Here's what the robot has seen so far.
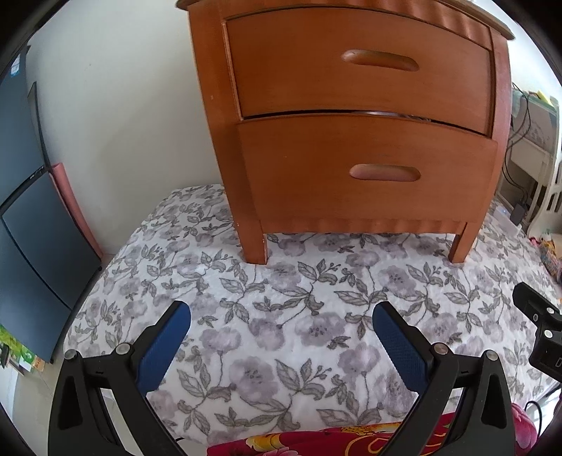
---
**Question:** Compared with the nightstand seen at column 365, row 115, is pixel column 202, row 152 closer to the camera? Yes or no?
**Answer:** no

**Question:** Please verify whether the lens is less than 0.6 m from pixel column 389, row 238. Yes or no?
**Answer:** yes

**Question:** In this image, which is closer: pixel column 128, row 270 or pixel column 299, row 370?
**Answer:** Pixel column 299, row 370 is closest.

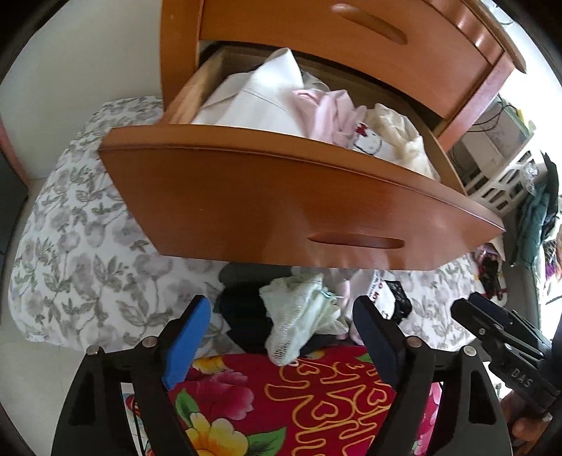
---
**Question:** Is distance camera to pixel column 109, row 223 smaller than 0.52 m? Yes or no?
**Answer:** yes

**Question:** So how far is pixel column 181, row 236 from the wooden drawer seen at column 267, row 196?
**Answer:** Estimated: 0.086 m.

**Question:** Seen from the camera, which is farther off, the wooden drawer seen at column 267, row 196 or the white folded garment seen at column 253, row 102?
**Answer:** That would be the white folded garment.

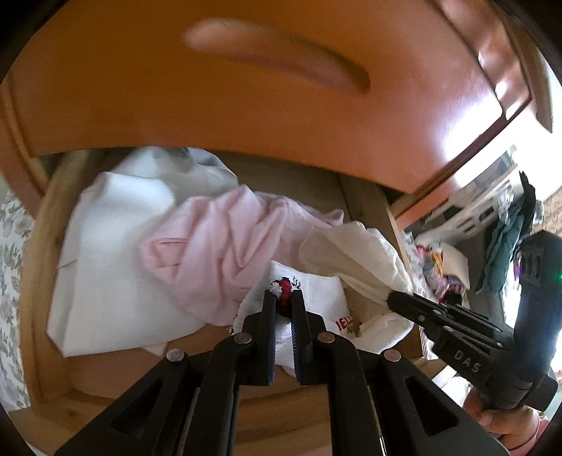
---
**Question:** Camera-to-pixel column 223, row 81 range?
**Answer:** It's about 0.084 m away.

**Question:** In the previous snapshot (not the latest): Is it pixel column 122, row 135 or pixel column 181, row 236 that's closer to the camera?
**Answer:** The closer one is pixel column 122, row 135.

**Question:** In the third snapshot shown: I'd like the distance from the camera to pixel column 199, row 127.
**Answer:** Looks like 0.107 m.

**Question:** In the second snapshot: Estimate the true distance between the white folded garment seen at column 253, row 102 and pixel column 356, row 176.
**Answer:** My estimate is 0.146 m.

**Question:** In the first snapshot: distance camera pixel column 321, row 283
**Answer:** 0.369 m from the camera.

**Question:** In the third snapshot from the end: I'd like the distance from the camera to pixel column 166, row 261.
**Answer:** 0.459 m, roughly.

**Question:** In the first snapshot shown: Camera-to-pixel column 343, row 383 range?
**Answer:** The depth is 0.236 m.

